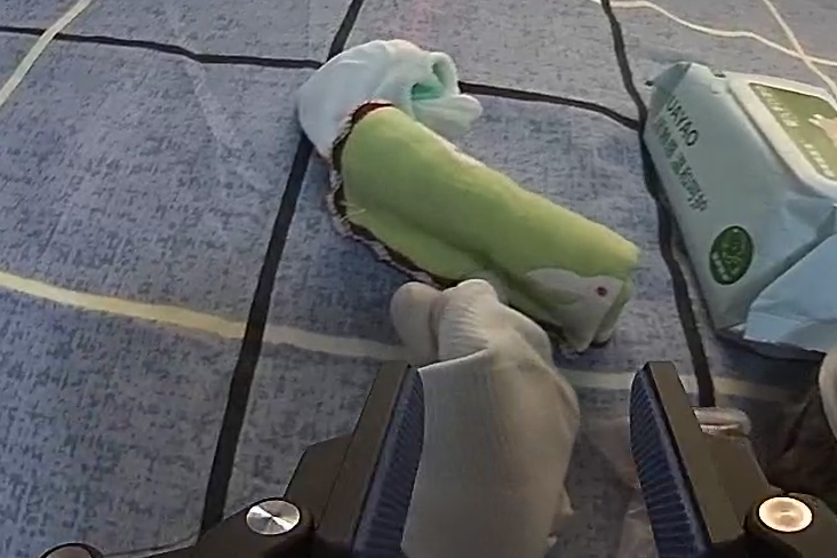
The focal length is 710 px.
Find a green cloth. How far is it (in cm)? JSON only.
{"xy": [432, 207], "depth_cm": 23.5}
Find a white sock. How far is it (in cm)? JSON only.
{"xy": [489, 507], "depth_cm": 16.8}
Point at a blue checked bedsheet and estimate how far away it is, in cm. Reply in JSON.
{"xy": [52, 291], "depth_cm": 21.2}
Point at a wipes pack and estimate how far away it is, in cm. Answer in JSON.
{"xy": [800, 223], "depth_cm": 24.8}
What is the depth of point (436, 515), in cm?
16.8
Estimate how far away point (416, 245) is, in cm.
24.7
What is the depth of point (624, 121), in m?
0.36
